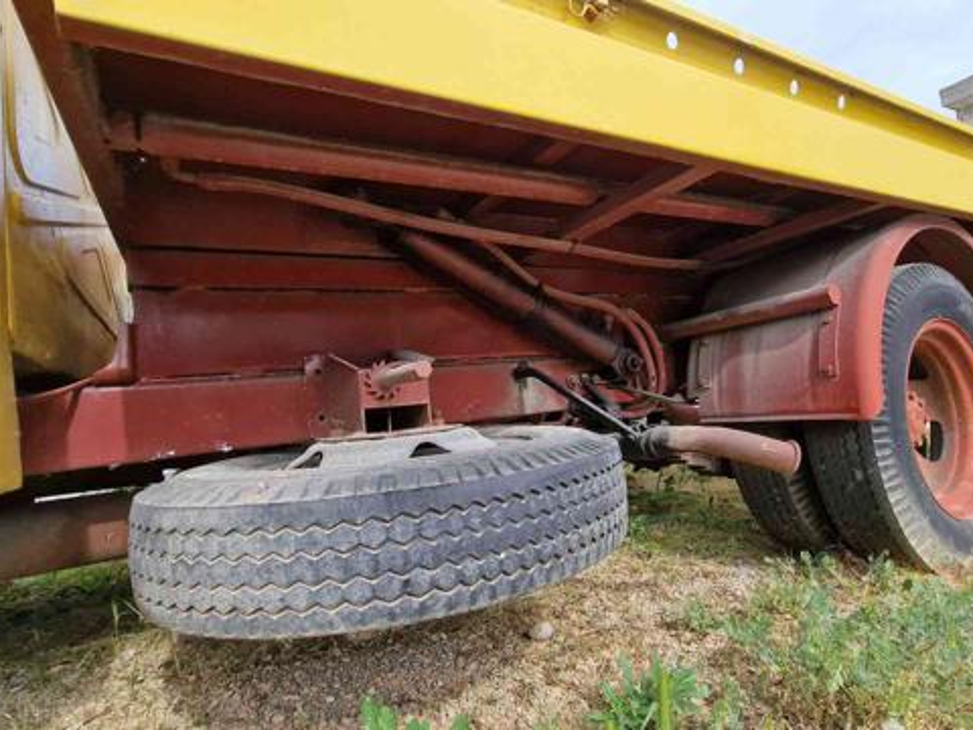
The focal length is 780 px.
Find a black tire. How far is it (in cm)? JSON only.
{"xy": [373, 534], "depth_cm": 123.0}
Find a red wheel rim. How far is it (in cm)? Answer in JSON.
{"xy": [953, 420], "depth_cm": 246.2}
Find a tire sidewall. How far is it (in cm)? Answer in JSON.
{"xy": [896, 439], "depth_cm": 200.9}
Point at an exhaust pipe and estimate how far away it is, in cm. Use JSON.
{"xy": [720, 447], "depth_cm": 184.0}
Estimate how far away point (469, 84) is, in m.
1.294
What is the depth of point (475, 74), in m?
1.303
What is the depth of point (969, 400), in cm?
244.5
